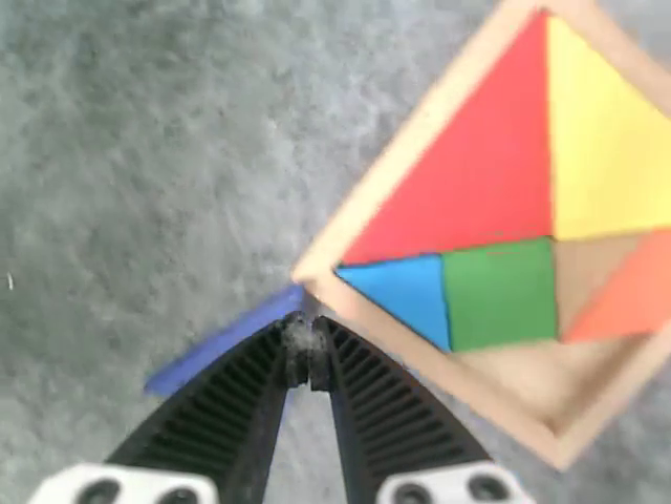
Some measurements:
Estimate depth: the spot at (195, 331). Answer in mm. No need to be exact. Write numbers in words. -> one hundred seventy-seven millimetres
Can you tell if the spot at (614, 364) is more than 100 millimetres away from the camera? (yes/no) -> yes
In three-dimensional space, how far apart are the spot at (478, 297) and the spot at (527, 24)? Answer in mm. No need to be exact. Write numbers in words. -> ninety-four millimetres
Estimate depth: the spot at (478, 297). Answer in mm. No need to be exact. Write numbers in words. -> one hundred seventy-two millimetres
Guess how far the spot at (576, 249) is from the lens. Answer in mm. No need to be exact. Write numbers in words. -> one hundred seventy-one millimetres
